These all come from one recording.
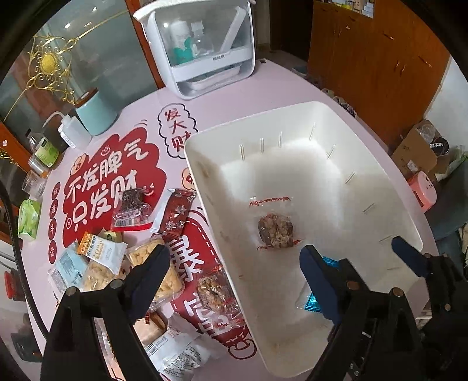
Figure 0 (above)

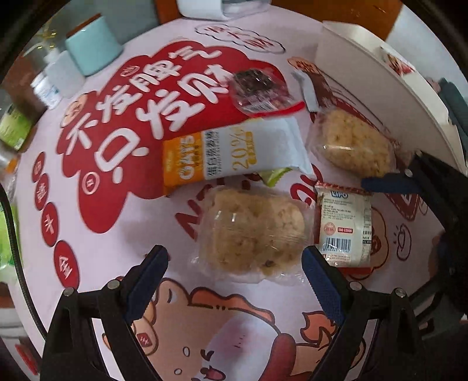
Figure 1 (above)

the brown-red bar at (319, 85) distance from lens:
18 cm
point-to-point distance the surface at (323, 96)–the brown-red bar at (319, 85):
2 cm
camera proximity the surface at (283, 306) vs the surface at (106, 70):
the surface at (283, 306)
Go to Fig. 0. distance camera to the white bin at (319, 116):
27 cm
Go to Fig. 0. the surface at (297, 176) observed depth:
29 cm
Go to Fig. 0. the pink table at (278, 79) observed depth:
44 cm
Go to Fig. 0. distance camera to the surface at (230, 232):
26 cm
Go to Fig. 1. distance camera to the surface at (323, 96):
18 cm
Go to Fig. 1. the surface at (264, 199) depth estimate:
13 cm
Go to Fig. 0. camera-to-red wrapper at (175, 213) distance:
27 cm
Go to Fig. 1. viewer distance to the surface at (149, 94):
20 cm
